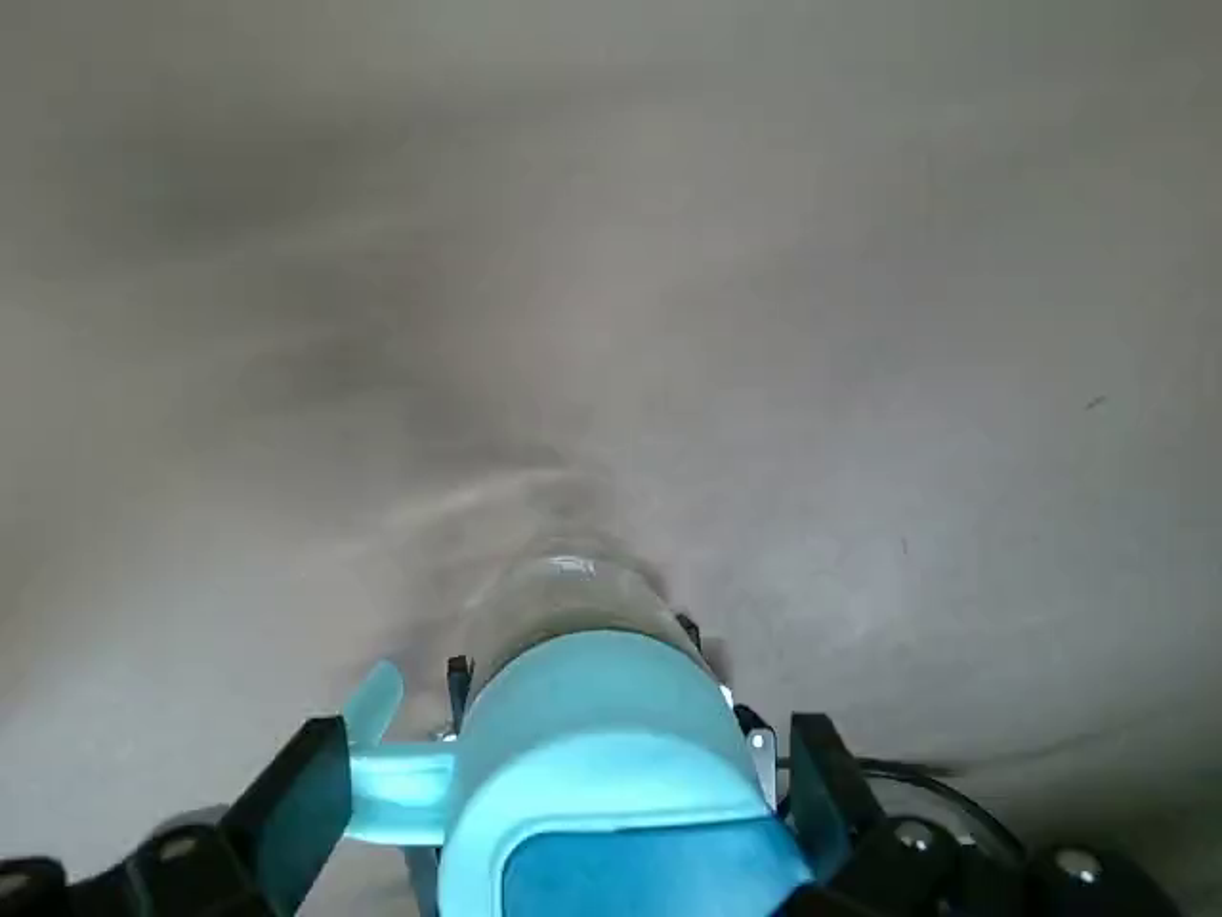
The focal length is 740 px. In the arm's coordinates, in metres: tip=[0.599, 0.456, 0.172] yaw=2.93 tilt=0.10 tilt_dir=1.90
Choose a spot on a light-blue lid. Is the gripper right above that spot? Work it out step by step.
Light-blue lid: pixel (613, 763)
Where the gripper would land: (572, 720)
Gap right in the picture ≈ 0.007 m
Gap up in the picture ≈ 0.009 m, after correcting for the viewing angle (in raw pixels, the point is below the landing spot)
Picture right, in the arm's axes = (cos(yaw), sin(yaw)) = (cos(2.93), sin(2.93)) = (-0.978, 0.210)
Picture up, in the arm's axes = (-sin(yaw), cos(yaw)) = (-0.210, -0.978)
Move = gap right × picture right + gap up × picture up = 0.007 × (-0.978, 0.210) + 0.009 × (-0.210, -0.978) = (-0.009, -0.007) m
New position = tip + move = (0.599, 0.456) + (-0.009, -0.007) = (0.590, 0.449) m
Length of the move = √((-0.009)² + (-0.007)²) = 0.011 m
Lined up (within 0.02 m)? 0.011 < 0.02, so yes
